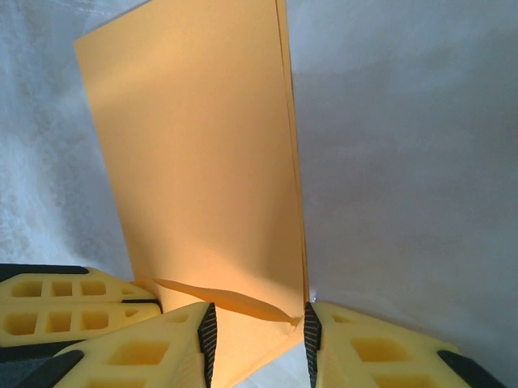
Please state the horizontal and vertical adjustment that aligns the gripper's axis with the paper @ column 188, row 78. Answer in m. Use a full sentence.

In the end effector's frame, pointing the fingers straight at the paper @ column 188, row 78 calls for a shift of 0.023 m left and 0.062 m up.

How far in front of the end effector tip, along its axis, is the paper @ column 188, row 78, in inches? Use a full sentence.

Ignoring sideways offset, the paper @ column 188, row 78 is ahead of the fingertips along the gripper's axis by 1.6 in.

